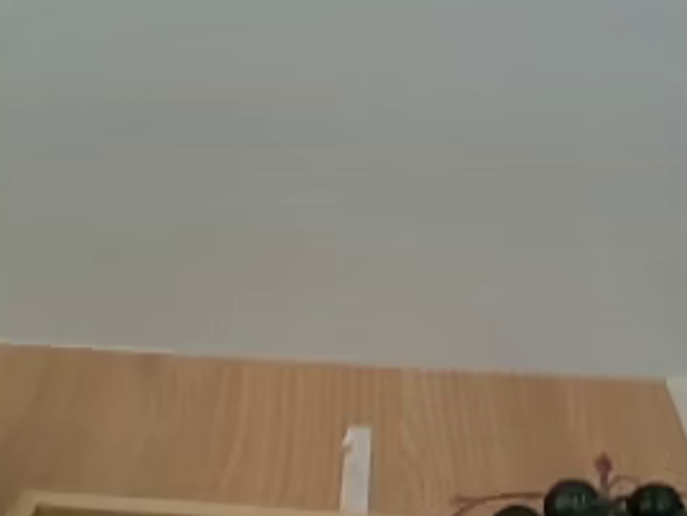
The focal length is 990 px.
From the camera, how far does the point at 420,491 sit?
1.406ft

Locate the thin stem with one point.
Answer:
(460, 504)

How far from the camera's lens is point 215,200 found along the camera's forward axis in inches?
19.24

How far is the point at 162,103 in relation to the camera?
0.47m

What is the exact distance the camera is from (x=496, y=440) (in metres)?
0.47

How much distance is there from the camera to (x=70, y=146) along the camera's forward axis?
0.48m

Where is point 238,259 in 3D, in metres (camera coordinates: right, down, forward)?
(-0.053, 0.001, 0.502)

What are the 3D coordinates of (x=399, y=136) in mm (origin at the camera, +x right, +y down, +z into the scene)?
(26, -56, 469)

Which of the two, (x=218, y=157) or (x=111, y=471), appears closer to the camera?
(x=111, y=471)

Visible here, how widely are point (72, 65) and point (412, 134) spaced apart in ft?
0.52

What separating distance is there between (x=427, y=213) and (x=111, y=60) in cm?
16.4

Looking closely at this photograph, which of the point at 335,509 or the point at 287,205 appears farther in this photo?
the point at 287,205

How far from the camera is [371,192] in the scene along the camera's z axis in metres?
0.48

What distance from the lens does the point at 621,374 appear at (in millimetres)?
519

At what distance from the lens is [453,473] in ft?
1.45

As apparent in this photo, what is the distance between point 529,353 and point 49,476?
0.25 m

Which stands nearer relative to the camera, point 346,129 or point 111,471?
point 111,471

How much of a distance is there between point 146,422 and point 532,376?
0.20 m
